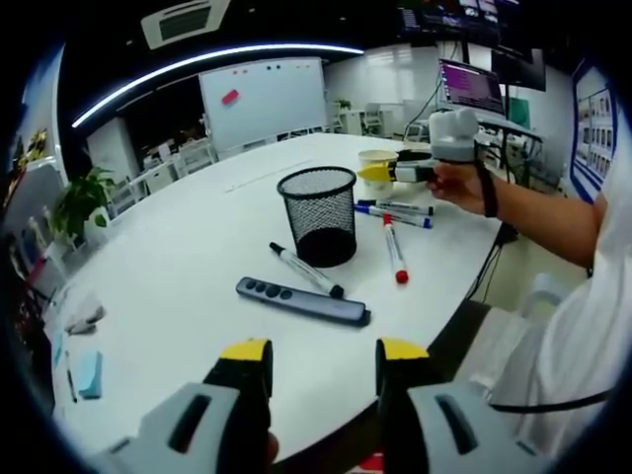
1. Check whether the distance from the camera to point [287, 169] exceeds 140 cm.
No
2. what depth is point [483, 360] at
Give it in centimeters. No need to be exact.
Approx. 21 cm
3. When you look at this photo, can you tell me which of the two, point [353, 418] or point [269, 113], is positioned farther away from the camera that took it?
Point [269, 113]
